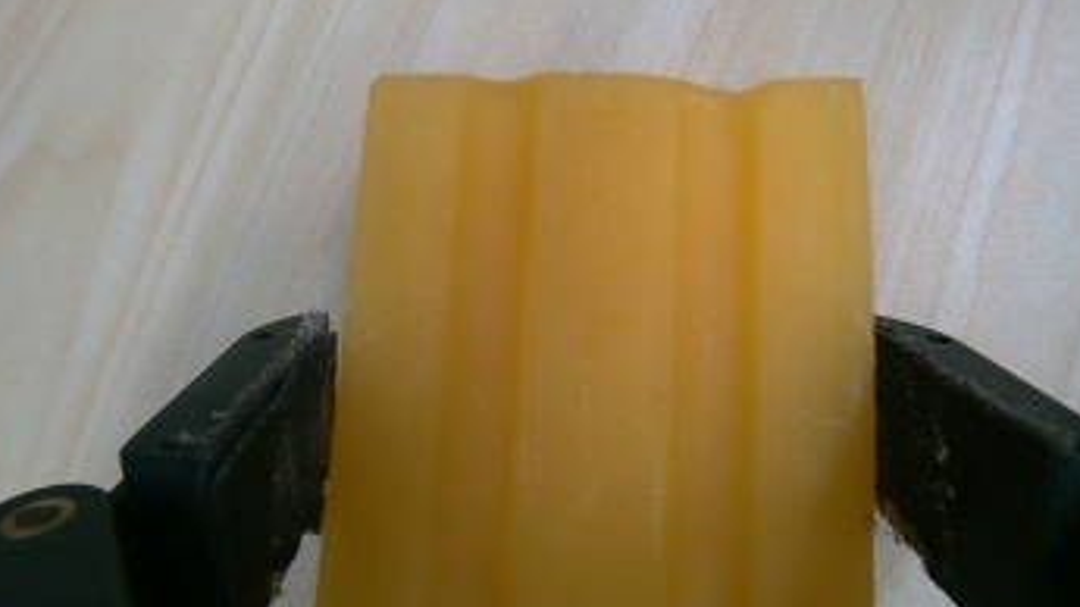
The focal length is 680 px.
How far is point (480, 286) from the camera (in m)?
0.08
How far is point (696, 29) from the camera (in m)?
0.13
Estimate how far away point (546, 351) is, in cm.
7.9
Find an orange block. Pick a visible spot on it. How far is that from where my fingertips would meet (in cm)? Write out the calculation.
Where the fingertips would meet: pixel (590, 348), depth: about 11.2 cm
Orange block: pixel (599, 389), depth: about 7.8 cm
Forward = object depth - fingertip depth = 7.8 - 11.2 = -3.4 cm
Right of the fingertips: about -0.2 cm
Down from the fingertips: about 0.3 cm
Total distance = sqrt(forward^2 + right^2 + down^2) = sqrt((-3.4)^2 + (-0.2)^2 + 0.3^2) = 3.4 cm
